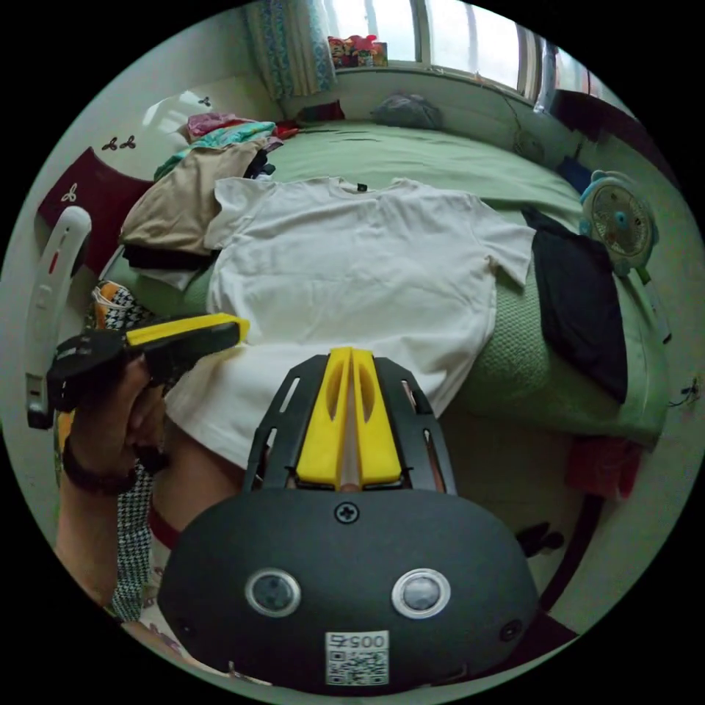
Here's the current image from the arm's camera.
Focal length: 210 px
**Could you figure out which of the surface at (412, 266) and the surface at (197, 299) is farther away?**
The surface at (197, 299)

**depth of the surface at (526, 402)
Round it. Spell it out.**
Twenty-six centimetres

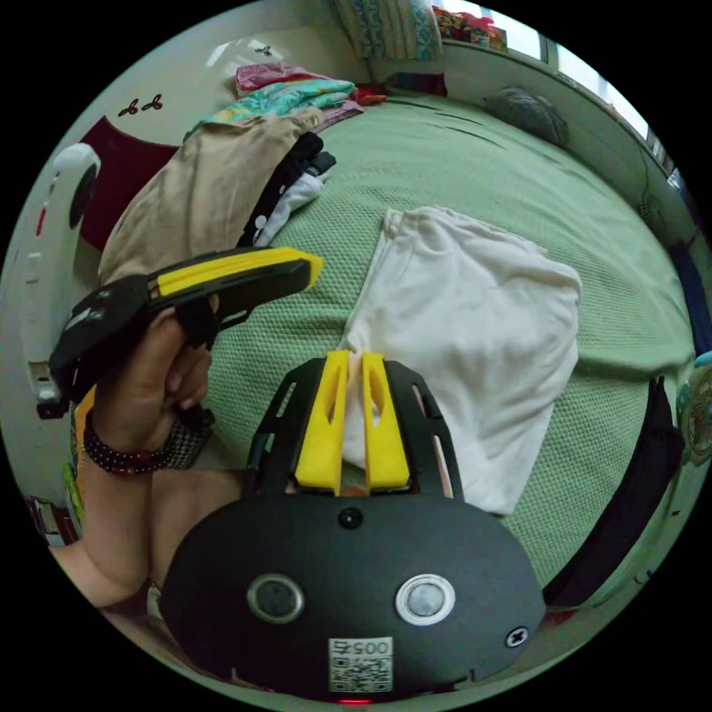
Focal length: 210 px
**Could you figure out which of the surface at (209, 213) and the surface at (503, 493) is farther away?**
The surface at (209, 213)

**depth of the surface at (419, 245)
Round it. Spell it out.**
Twenty-three centimetres

